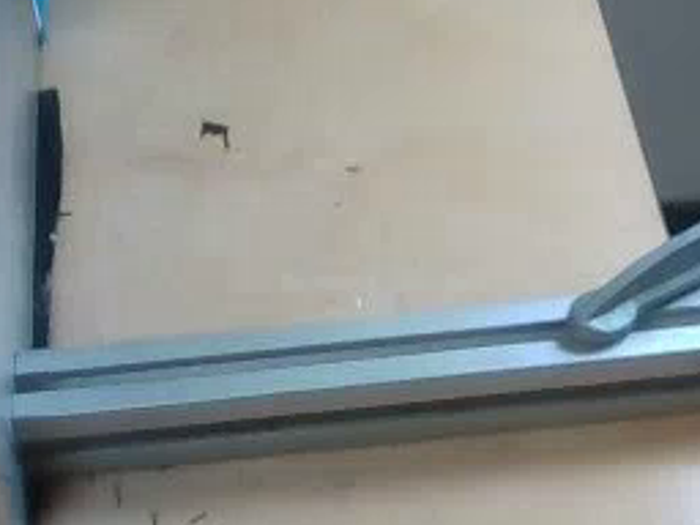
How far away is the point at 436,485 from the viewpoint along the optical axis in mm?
525

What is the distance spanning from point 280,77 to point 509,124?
0.10m

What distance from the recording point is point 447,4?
0.71 m

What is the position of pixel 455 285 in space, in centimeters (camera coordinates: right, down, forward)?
(3.7, 0.8, 58.9)

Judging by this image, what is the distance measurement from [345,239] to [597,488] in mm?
142

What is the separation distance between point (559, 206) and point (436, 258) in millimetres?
52

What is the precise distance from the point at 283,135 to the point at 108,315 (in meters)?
0.11

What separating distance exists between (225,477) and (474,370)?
0.09m

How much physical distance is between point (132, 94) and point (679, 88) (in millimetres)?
868

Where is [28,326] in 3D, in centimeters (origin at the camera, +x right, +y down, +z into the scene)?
(-11.0, 2.2, 56.8)

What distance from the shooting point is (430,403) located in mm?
530

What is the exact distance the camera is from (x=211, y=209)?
62.4 cm

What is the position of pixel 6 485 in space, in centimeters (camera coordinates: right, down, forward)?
(-10.2, 6.6, 49.0)

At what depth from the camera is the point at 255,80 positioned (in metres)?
0.68

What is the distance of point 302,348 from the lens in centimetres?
53.0

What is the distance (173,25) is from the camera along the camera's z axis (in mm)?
706

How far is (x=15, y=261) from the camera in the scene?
554 millimetres

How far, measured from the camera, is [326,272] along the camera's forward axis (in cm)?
59.7
